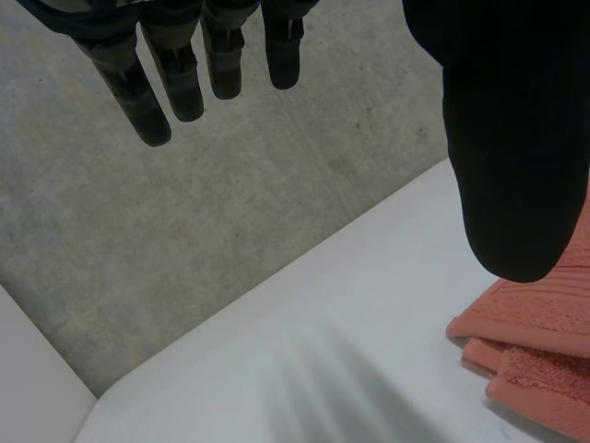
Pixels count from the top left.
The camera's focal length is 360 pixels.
In this picture, how far from the camera is the point at (423, 136), in cm?

73.6

Range to the point at (23, 20), in cm?

56.3

If you measured straight from the point at (436, 111) to the point at (274, 299) with a ruler, what would you get, in cm?

50.6

Looking at this photo, is the point at (123, 258) or the point at (347, 339) farther from where the picture was taken?

point at (123, 258)

Work out whether the point at (436, 111) or the point at (106, 400) is the more distant one.

point at (436, 111)

